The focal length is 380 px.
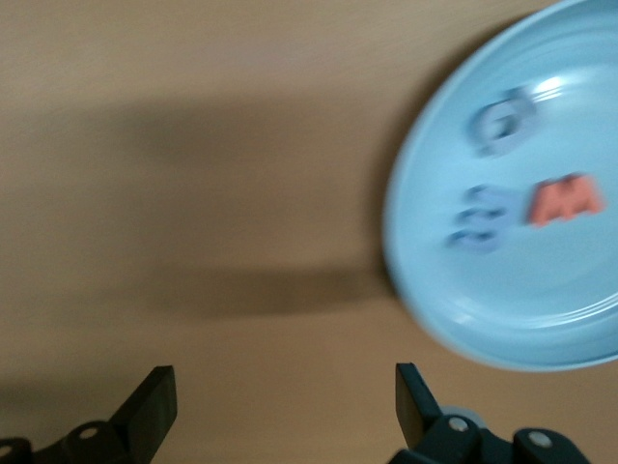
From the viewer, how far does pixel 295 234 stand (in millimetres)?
217

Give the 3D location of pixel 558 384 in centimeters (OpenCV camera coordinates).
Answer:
(17.1, 10.4, 25.6)

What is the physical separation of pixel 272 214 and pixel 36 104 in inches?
5.29

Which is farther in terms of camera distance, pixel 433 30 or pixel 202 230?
pixel 202 230

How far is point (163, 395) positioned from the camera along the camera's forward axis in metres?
0.14

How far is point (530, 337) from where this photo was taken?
225 mm

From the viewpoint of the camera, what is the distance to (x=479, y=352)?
0.718 ft

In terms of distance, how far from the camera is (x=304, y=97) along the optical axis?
189 mm

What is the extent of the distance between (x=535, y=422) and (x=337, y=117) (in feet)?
0.85

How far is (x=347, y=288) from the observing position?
0.753 feet

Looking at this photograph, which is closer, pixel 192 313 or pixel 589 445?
pixel 192 313

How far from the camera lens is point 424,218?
0.20 meters

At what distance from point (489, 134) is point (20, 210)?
26.1 centimetres

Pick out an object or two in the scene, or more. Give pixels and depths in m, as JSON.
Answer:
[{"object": "red letter", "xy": [566, 200], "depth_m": 0.197}]

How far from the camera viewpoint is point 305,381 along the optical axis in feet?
0.85

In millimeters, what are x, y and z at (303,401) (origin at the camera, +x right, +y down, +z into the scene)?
(-5, 119, 265)

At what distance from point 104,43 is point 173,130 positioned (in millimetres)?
50

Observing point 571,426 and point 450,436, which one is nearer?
point 450,436
